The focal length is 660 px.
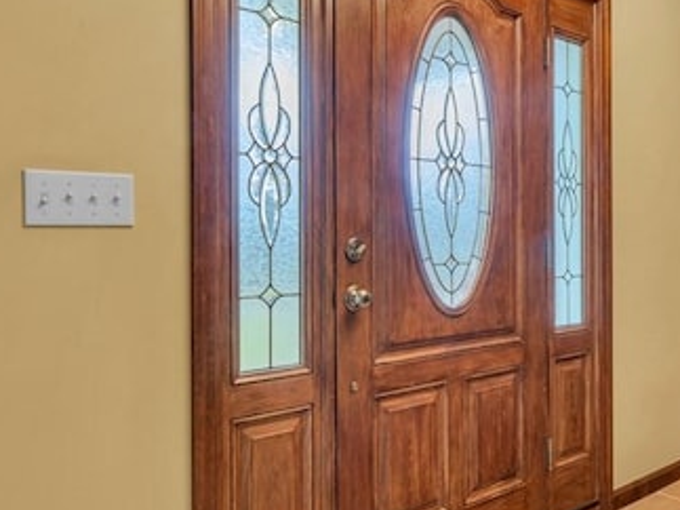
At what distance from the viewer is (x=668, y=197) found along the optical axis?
2.92m

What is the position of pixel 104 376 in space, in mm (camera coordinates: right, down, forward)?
(-525, 272, 1554)

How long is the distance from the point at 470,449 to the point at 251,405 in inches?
34.2

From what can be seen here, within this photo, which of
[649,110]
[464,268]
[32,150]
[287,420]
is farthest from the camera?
[649,110]

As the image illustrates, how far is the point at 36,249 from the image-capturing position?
4.84 feet

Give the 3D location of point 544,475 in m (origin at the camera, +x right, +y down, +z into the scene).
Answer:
(0.78, 0.84, 2.45)

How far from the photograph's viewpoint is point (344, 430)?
76.5 inches

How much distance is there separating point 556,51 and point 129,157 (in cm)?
173

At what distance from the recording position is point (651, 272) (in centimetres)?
284

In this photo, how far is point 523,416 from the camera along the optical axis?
2.39 m

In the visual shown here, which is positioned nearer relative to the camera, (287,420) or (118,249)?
(118,249)

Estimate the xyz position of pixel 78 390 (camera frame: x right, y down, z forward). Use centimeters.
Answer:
(-57, 30, 153)

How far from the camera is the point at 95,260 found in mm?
1540

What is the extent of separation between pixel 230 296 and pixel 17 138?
597 mm

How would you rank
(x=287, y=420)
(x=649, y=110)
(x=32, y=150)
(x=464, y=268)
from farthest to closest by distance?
(x=649, y=110)
(x=464, y=268)
(x=287, y=420)
(x=32, y=150)

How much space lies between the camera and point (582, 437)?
8.53ft

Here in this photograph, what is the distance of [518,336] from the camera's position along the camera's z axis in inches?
93.0

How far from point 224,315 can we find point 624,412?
6.25 feet

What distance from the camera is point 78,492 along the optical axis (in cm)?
154

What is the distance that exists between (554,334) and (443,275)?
2.07 feet

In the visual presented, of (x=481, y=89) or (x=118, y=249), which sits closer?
(x=118, y=249)

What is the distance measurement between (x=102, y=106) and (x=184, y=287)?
0.46 metres

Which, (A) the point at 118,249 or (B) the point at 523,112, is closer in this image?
(A) the point at 118,249
